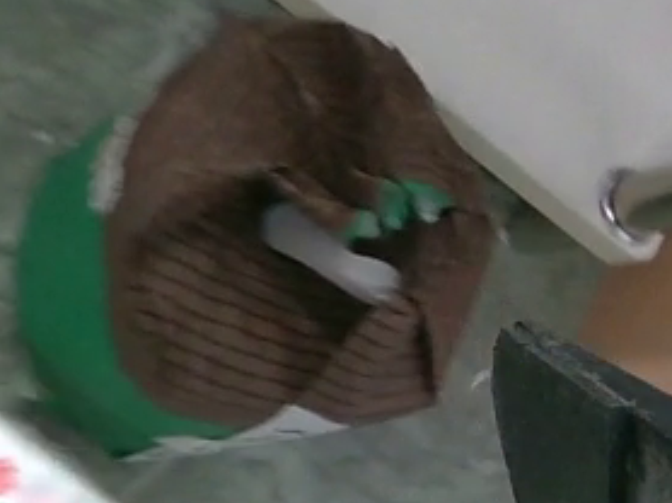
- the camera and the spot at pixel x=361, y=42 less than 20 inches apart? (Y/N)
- Y.
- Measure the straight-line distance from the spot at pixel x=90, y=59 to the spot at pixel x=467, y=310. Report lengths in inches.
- 7.2 inches.
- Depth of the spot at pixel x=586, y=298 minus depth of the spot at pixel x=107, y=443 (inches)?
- 5.1 inches.
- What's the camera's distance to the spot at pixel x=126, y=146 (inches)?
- 9.0 inches.
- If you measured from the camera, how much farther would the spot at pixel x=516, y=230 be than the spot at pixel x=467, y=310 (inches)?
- 7.1 inches.
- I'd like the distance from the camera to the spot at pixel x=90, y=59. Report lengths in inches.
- 13.9 inches.
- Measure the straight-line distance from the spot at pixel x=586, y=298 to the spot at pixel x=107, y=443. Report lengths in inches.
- 9.3 inches.
